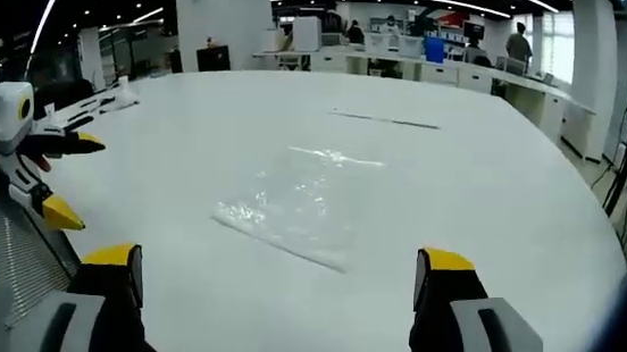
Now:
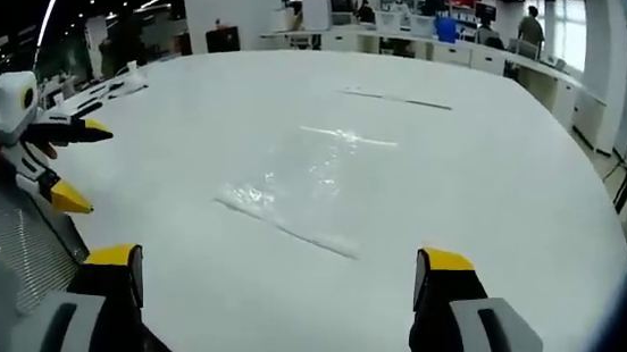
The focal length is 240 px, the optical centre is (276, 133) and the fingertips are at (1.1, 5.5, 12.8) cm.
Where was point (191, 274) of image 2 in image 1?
[185, 288]
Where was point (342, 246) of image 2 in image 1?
[333, 261]
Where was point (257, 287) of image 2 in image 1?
[250, 301]
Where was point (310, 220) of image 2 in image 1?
[301, 236]
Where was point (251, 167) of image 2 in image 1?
[242, 186]
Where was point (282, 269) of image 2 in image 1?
[274, 283]
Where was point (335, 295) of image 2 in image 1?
[327, 307]
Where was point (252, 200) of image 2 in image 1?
[244, 218]
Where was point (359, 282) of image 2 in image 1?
[350, 294]
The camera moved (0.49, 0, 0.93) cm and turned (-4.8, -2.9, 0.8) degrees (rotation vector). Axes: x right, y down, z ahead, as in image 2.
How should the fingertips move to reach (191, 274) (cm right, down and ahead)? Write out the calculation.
Match in image 1: (185, 288)
Lens distortion: too large to triangulate
Depth by eye ≈ 18.1 cm
Right of the camera ≈ -7.7 cm
Down from the camera ≈ 12.8 cm
From the fingertips = (right, down, depth) − fingertips = (-7.7, 12.8, 18.1) − (1.1, 5.5, 12.8) = (-8.8, 7.3, 5.3) cm
Would the fingertips close on that exact spot? no
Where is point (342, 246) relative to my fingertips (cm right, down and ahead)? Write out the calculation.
Match in image 1: (333, 261)
Lens distortion: too large to triangulate
Depth by eye ≈ 19.8 cm
Right of the camera ≈ 6.0 cm
Down from the camera ≈ 10.5 cm
From the fingertips = (right, down, depth) − fingertips = (6.0, 10.5, 19.8) − (1.1, 5.5, 12.8) = (4.9, 5.0, 7.0) cm
Would the fingertips close on that exact spot? no
